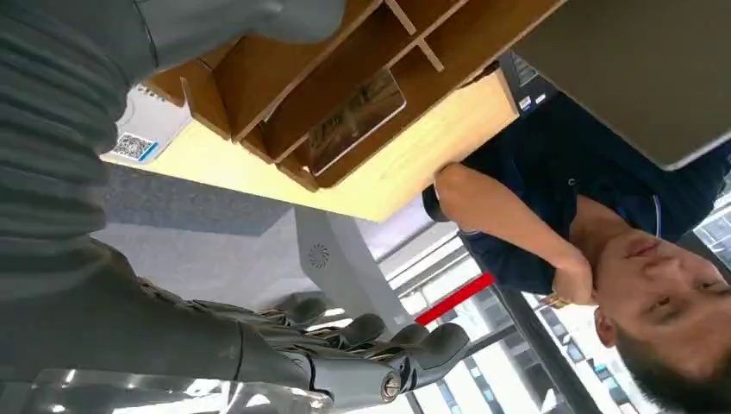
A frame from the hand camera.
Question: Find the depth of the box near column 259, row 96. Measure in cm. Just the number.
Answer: 19.6

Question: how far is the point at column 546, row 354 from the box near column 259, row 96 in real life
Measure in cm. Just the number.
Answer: 295.8

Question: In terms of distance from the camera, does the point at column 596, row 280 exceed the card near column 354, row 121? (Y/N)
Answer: Y

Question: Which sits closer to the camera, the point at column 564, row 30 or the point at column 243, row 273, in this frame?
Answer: point at column 564, row 30

